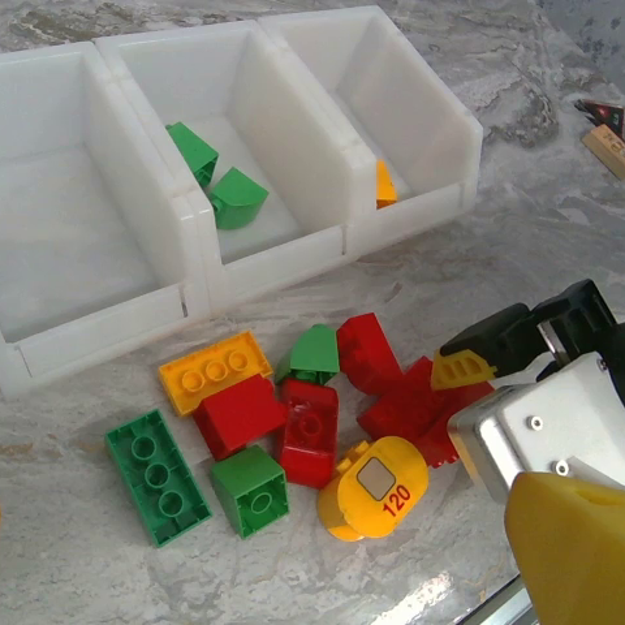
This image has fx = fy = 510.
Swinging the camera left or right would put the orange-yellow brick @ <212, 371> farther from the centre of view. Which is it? right
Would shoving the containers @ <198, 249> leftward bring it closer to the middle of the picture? no
